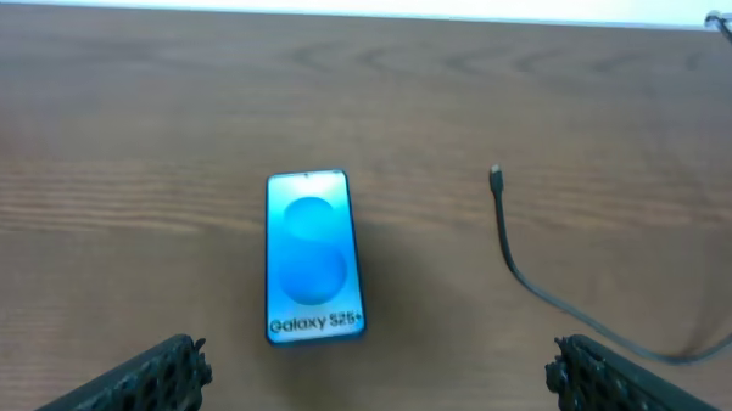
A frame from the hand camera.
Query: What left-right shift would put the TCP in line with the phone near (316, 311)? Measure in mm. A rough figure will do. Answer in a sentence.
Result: To be in line with the phone, the fingertips should slide 44 millimeters left.
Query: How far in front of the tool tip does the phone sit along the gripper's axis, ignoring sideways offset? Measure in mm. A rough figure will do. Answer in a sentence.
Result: The approach-axis offset between the TCP and the phone is 167 millimeters.
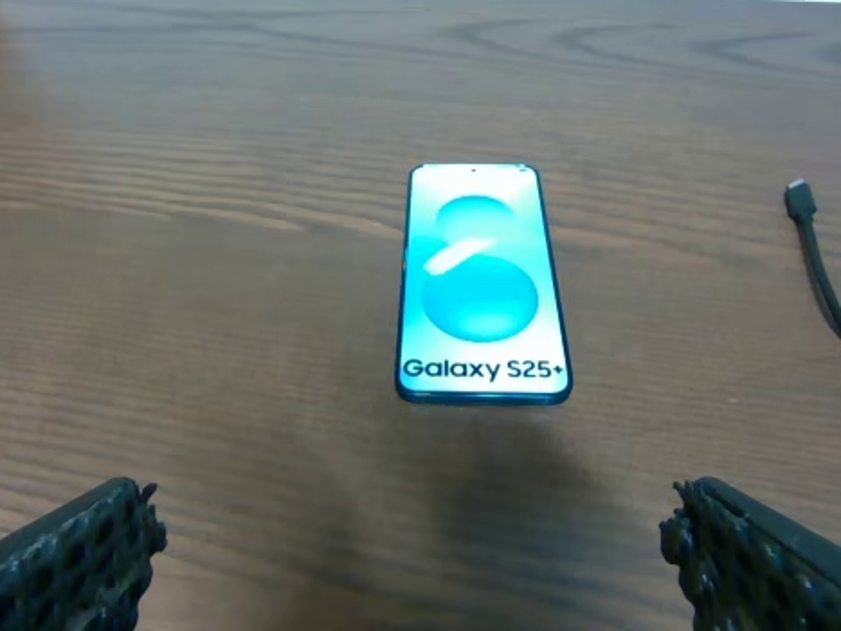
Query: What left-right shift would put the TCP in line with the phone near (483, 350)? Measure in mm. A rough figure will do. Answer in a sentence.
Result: To be in line with the phone, the fingertips should slide 34 millimeters right.
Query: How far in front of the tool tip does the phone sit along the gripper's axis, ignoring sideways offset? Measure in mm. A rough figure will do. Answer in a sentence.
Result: The approach-axis offset between the TCP and the phone is 151 millimeters.
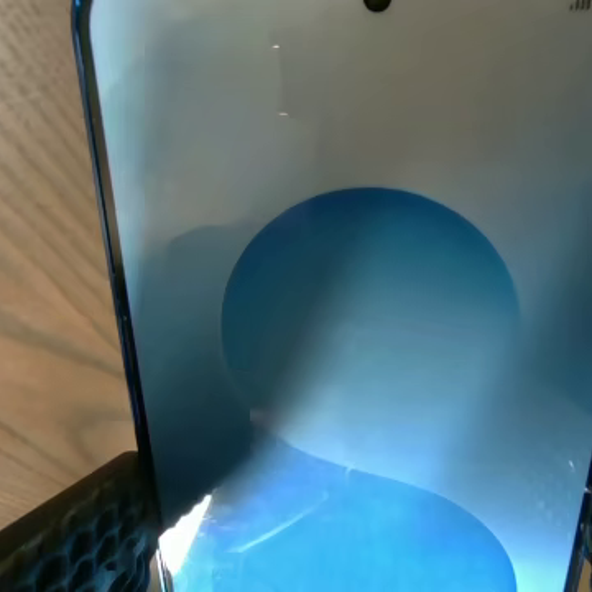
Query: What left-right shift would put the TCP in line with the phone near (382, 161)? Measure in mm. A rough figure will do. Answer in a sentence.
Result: To be in line with the phone, the fingertips should slide 4 millimeters right.
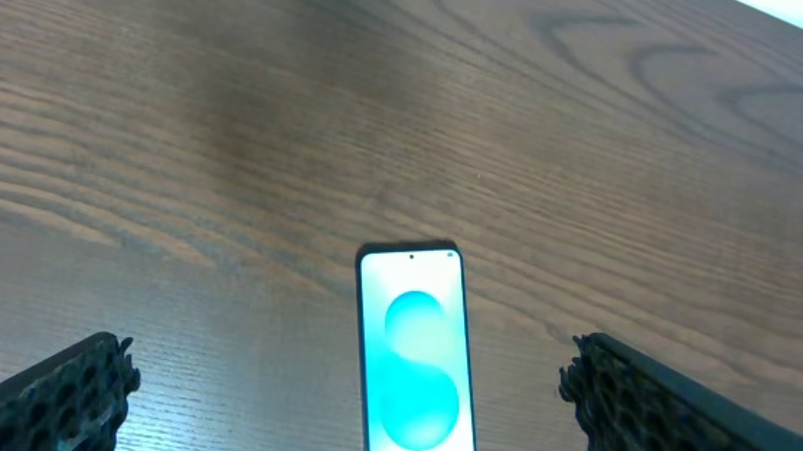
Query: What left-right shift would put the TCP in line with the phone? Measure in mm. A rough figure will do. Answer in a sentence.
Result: To be in line with the phone, the fingertips should slide 46 millimeters right.
